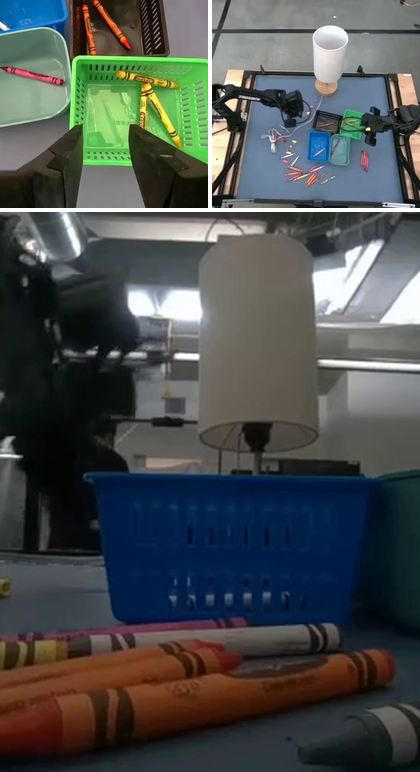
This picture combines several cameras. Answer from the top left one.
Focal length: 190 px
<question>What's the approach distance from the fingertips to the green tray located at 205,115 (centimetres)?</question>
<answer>9 centimetres</answer>
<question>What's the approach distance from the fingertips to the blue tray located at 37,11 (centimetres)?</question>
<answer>22 centimetres</answer>
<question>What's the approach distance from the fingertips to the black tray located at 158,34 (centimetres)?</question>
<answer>15 centimetres</answer>
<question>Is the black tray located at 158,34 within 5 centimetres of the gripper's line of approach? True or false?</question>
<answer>false</answer>
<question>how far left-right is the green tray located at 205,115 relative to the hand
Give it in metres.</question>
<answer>right: 0.12 metres</answer>
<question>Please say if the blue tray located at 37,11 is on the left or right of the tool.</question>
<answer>left</answer>
